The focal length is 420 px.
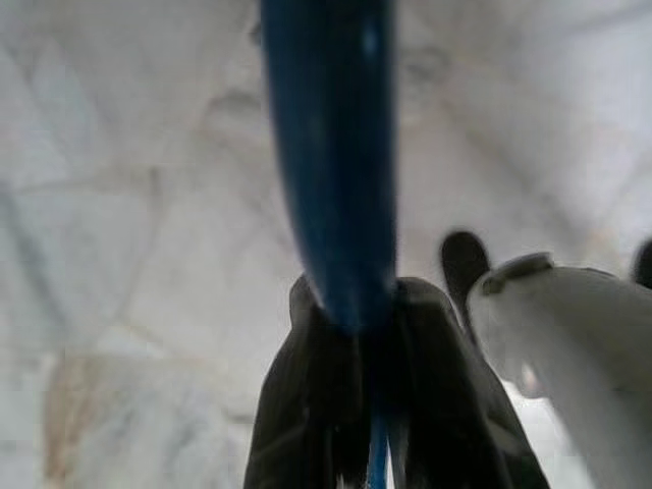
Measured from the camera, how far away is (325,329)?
6.7 centimetres

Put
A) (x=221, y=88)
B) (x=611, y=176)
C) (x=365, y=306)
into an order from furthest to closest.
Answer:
(x=221, y=88) → (x=611, y=176) → (x=365, y=306)

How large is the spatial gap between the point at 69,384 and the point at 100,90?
591 millimetres

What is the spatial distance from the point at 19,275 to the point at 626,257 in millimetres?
1091

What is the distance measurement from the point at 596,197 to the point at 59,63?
1.008 metres

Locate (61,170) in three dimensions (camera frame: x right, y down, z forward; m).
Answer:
(-0.536, -0.152, 0.827)

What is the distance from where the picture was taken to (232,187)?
694 mm

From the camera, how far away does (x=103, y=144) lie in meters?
0.808

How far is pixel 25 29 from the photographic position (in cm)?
84.4

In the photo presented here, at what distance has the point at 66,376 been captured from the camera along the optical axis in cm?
82.5

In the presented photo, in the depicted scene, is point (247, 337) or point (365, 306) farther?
point (247, 337)

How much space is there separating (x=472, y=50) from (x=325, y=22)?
2.029 ft

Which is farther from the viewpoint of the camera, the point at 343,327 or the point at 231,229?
the point at 231,229

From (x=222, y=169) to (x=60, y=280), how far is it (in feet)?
1.399

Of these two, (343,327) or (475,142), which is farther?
(475,142)

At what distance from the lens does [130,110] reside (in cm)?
79.4

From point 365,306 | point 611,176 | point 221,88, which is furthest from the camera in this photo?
point 221,88

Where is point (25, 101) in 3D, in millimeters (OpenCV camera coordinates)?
(-621, -298, 844)

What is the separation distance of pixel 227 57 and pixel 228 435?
66.6 cm

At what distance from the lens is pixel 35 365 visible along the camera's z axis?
0.839 meters

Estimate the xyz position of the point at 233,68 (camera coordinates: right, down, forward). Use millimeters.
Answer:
(-159, -300, 696)

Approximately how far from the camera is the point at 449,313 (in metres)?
0.071

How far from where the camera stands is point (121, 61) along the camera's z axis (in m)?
0.807
